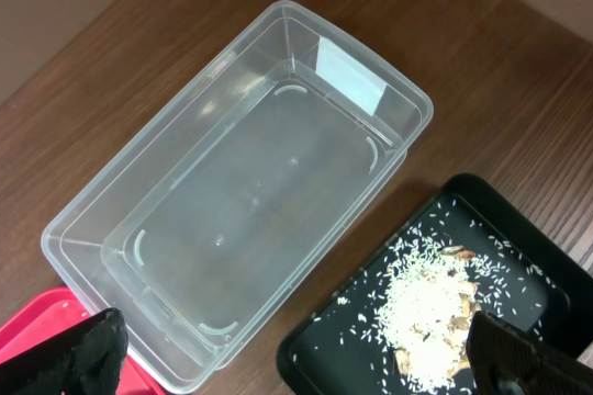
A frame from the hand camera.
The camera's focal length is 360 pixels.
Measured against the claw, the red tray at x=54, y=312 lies left.
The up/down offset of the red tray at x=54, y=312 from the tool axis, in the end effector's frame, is 7.9 inches down.
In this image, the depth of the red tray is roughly 14.9 inches.
